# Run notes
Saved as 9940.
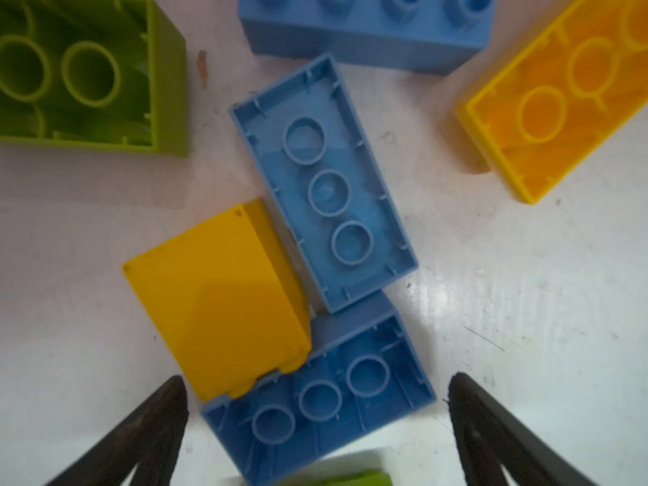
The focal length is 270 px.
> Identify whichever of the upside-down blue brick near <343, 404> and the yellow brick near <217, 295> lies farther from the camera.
The upside-down blue brick
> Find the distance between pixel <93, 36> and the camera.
About 3 inches
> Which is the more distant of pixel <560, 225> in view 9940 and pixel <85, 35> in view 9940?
Pixel <560, 225> in view 9940
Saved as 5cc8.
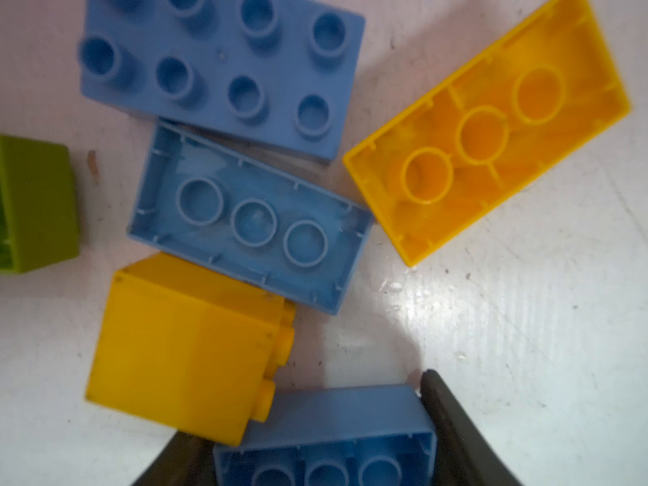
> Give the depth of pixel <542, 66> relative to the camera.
About 3 inches
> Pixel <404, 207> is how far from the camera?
About 3 inches
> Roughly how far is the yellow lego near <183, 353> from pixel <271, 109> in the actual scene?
About 2 inches
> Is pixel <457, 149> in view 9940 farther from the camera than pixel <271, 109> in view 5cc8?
Yes
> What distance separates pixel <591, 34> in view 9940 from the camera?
About 3 inches
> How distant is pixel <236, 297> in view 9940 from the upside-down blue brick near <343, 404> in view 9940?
About 2 inches
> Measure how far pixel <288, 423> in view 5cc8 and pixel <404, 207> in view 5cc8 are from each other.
About 3 inches
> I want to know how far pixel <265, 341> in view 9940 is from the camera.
About 3 inches
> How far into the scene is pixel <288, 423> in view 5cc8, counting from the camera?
About 3 inches
